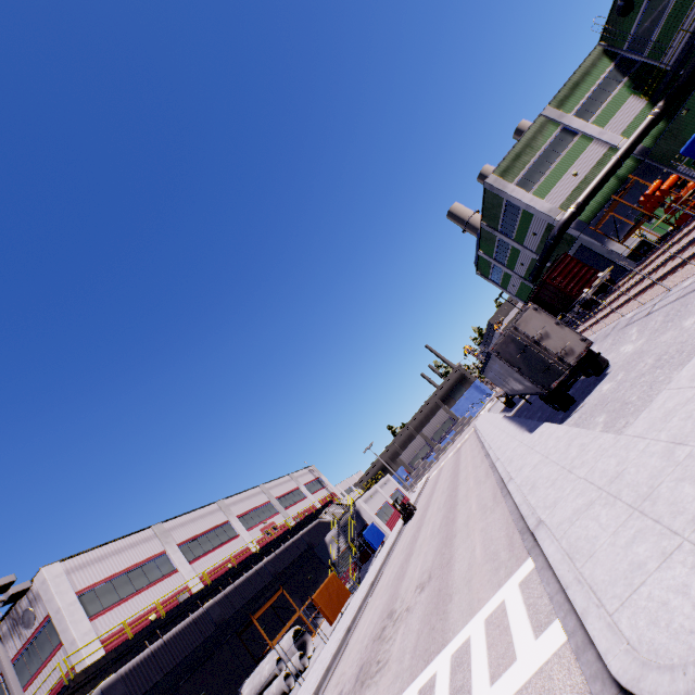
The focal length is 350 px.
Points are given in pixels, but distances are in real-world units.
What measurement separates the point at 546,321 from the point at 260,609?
2892 centimetres

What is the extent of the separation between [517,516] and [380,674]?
596 centimetres

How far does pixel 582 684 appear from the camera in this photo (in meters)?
4.11

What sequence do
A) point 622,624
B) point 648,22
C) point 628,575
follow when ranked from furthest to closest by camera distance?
point 648,22 → point 628,575 → point 622,624

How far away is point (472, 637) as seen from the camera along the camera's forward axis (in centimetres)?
705

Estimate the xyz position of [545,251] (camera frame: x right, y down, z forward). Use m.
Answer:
(19.35, -9.39, 33.94)

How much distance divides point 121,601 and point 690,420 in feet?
101

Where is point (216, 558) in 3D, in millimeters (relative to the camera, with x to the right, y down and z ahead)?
(-11485, 18538, 30500)

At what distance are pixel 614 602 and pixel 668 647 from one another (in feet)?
3.36

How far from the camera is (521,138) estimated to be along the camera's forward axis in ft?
110

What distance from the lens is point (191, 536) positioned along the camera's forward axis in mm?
30594

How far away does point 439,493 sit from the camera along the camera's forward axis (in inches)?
1165

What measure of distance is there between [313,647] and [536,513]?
22144mm

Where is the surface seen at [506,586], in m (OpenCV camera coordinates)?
(3.41, 5.13, 7.44)

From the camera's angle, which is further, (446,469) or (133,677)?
(446,469)

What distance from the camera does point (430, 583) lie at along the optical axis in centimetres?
1233

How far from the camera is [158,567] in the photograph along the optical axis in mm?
26406

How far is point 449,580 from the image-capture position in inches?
429

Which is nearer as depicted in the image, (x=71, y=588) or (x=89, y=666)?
(x=89, y=666)

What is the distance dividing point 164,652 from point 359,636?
1526 centimetres

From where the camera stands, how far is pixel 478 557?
10.2 meters

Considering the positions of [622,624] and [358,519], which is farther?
[358,519]

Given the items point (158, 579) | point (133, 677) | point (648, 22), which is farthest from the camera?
point (648, 22)
